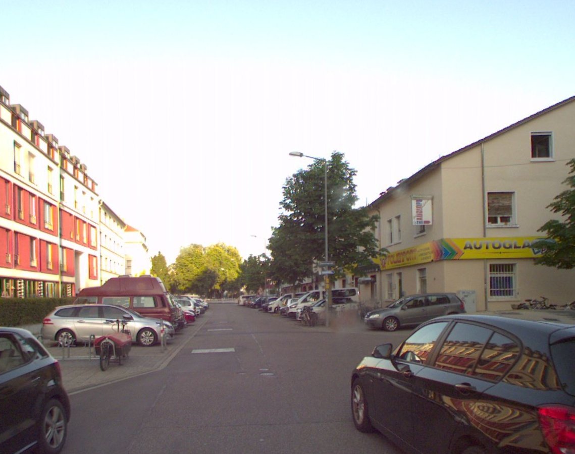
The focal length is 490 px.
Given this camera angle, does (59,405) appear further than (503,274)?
No

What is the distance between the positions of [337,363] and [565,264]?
1587 cm

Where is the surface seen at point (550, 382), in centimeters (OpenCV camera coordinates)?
(139, 84, 276)

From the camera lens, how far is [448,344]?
3.85m

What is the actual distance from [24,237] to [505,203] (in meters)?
32.6

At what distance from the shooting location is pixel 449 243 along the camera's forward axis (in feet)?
82.6

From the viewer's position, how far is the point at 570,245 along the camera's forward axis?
22579mm

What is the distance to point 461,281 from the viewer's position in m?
25.2

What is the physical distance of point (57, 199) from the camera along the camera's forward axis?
143ft

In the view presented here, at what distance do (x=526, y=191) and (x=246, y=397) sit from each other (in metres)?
22.9

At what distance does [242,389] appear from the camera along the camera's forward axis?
7.86 meters

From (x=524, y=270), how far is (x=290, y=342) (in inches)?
588

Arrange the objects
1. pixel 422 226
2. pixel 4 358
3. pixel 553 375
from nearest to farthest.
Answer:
pixel 553 375 < pixel 4 358 < pixel 422 226

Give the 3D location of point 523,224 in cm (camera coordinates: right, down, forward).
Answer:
(1128, 7, 2595)

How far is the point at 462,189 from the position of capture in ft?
84.6

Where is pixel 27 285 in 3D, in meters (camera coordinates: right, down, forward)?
(-20.49, 4.45, 35.92)

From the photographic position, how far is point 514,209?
26257mm

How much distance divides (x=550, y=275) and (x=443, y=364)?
2456 centimetres

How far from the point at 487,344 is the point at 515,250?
2415 cm

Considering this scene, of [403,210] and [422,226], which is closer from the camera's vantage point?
[422,226]

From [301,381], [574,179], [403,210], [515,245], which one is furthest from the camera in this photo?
[403,210]

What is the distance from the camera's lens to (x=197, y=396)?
7.39m
